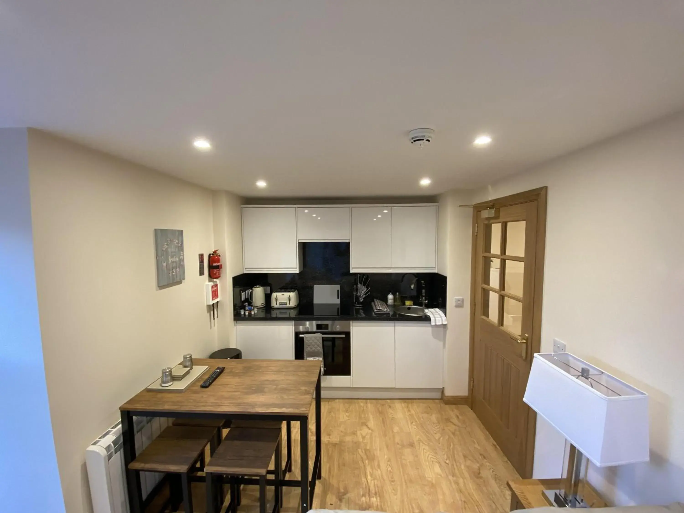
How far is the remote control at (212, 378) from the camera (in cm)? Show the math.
Edges: (223, 366), (202, 388)
Actual size across the line of sight ≈ 19.9 cm
Size in pixels = √((223 - 202)² + (388 - 366)²) = 30 px
Focal length ≈ 290 px
Depth = focal length × actual size / size in pixels = 290 × 19.9 / 30 = 192.4 cm
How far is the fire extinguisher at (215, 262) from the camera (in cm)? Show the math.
Edges: (215, 250), (215, 279)
Actual size across the line of sight ≈ 28.2 cm
Size in pixels = 279 - 250 = 29 px
Depth = focal length × actual size / size in pixels = 290 × 28.2 / 29 = 282.0 cm
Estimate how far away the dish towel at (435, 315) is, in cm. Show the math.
Edges: (424, 309), (447, 323)
Actual size across the line of sight ≈ 28.5 cm
Size in pixels = √((447 - 424)² + (323 - 309)²) = 27 px
Depth = focal length × actual size / size in pixels = 290 × 28.5 / 27 = 306.1 cm
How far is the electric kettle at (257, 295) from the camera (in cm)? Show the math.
Edges: (257, 285), (258, 308)
Actual size across the line of sight ≈ 27.1 cm
Size in pixels = √((258 - 257)² + (308 - 285)²) = 23 px
Depth = focal length × actual size / size in pixels = 290 × 27.1 / 23 = 341.7 cm
